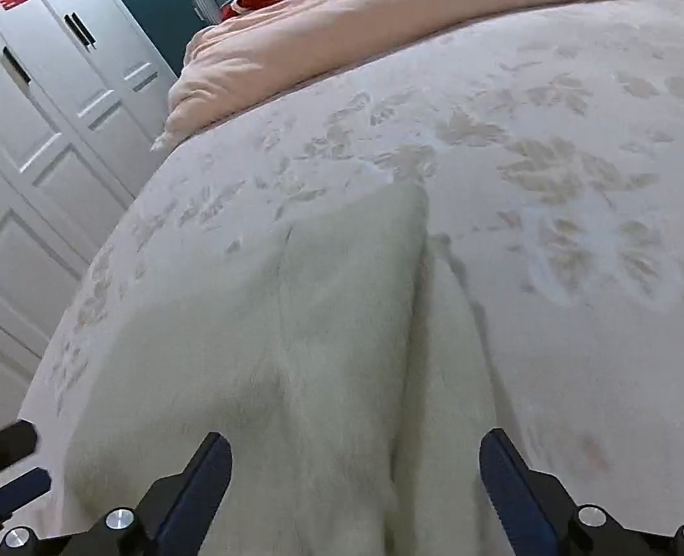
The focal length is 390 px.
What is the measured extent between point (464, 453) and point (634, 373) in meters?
0.097

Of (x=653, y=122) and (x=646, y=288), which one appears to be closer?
(x=646, y=288)

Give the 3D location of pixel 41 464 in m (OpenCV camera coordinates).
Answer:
(-0.353, 0.196, 0.320)

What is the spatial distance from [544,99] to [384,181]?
213 millimetres

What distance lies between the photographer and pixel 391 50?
0.749 metres

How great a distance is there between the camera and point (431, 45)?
2.200 feet

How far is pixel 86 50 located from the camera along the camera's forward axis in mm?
1290

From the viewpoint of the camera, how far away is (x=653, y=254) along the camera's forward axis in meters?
0.191

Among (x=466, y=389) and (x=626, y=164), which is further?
(x=626, y=164)

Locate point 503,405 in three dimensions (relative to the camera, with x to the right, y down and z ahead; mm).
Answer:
(81, 61, 177)

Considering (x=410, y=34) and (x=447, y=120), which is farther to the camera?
(x=410, y=34)

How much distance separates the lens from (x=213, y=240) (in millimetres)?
448

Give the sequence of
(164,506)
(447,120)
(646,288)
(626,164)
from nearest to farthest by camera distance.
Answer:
(164,506) < (646,288) < (626,164) < (447,120)

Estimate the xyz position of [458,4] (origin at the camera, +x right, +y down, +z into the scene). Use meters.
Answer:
(0.246, -0.624, 0.703)

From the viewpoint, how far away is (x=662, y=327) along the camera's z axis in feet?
0.525

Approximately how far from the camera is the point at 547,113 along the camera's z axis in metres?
0.343

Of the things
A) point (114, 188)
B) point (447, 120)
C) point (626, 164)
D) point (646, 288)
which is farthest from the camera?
point (114, 188)

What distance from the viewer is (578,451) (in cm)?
14.4

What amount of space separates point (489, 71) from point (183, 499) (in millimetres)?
574

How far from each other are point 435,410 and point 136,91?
6.579ft

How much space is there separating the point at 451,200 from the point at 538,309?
0.427 ft

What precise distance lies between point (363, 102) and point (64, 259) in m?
1.153

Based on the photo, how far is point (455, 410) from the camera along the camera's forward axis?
0.182m
